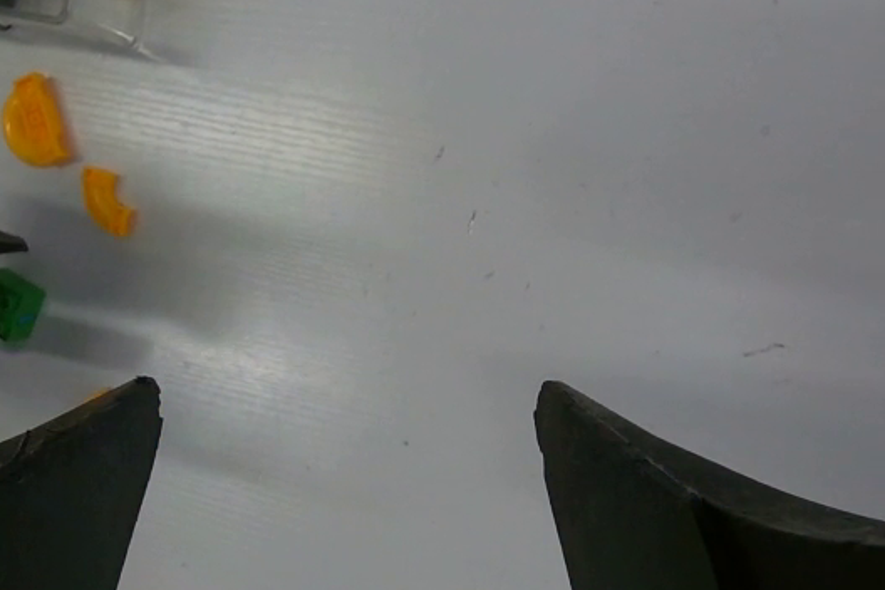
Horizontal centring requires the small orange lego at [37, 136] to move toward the right.
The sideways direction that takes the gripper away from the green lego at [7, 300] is right.
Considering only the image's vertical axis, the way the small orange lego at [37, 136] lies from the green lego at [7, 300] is up.
